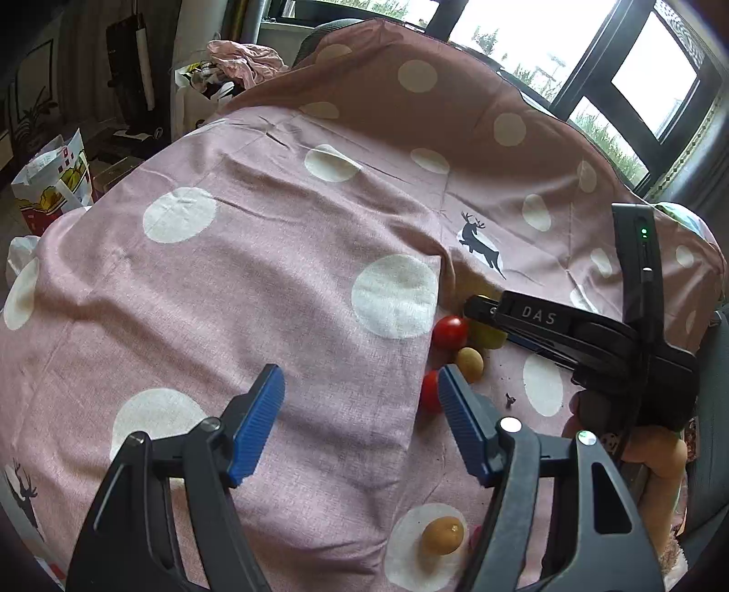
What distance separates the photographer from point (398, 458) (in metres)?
0.12

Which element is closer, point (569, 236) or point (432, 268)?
point (432, 268)

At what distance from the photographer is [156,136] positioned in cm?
75.9

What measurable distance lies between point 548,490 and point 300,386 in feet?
0.76

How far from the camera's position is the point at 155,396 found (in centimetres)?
12.2

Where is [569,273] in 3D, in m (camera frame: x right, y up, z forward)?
(0.326, 0.039, 0.359)

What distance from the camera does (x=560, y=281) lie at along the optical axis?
0.34 meters

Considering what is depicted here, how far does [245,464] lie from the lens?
68 mm

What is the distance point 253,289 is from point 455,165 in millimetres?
377

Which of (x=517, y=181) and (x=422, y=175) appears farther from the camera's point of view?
(x=517, y=181)

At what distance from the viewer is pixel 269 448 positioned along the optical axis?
0.432 feet

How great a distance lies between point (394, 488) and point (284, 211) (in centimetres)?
22.2

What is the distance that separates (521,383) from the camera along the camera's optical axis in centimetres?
22.0

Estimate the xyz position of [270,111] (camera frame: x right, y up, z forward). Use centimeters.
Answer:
(-14.2, 27.9, 33.2)

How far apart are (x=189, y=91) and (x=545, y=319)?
604mm

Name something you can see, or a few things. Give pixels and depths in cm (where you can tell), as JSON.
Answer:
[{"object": "shopping bag", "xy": [55, 178]}, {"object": "pink dotted bedsheet", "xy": [274, 273], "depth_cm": 19.1}]

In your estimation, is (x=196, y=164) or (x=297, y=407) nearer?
(x=297, y=407)

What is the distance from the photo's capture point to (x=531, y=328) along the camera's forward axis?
0.12 m
